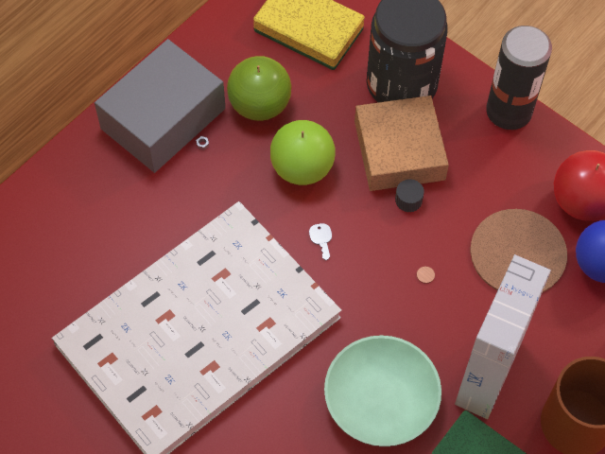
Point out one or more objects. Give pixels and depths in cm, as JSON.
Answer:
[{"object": "coaster", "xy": [520, 240], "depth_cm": 140.4}, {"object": "key", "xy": [321, 237], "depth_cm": 140.6}]

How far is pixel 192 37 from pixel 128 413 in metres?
0.476

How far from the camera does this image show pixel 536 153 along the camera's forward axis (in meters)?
1.460

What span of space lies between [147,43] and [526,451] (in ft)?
2.625

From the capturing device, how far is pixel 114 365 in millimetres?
1317

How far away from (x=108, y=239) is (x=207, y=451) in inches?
10.39

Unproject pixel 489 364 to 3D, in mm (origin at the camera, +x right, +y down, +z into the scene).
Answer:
(173, 127, 1200)

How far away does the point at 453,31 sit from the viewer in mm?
2461

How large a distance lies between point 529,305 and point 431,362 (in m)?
0.169

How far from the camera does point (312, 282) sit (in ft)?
4.467

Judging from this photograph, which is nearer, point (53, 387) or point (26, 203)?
point (53, 387)

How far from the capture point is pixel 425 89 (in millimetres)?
1449

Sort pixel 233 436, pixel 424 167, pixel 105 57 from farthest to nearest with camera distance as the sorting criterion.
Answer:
pixel 105 57
pixel 424 167
pixel 233 436

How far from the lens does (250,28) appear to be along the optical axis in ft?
5.041

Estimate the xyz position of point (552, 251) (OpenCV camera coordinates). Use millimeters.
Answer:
(270, 26, 1399)

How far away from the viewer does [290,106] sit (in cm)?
148.7

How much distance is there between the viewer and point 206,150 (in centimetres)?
145.9
